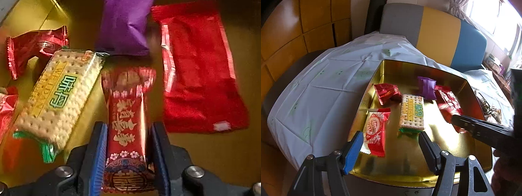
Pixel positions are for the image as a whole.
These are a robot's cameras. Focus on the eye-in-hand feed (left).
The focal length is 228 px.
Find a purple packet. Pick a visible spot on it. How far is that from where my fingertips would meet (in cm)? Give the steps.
Where the fingertips would meet: at (127, 130), depth ≈ 12.9 cm
Purple packet: at (125, 24), depth ≈ 19.5 cm
Ahead = object depth - fingertip depth = 19.5 - 12.9 = 6.6 cm
Right of the fingertips ≈ -0.2 cm
Down from the fingertips ≈ -7.4 cm
Distance = √(ahead² + right² + down²) = √(6.6² + (-0.2)² + (-7.4)²) = 9.9 cm
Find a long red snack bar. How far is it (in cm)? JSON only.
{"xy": [127, 124], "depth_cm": 11.6}
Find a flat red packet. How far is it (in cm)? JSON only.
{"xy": [199, 68], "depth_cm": 16.5}
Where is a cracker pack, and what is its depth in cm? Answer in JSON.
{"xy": [58, 98], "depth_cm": 18.2}
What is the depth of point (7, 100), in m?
0.205
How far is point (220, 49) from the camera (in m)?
0.166
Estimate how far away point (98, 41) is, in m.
0.210
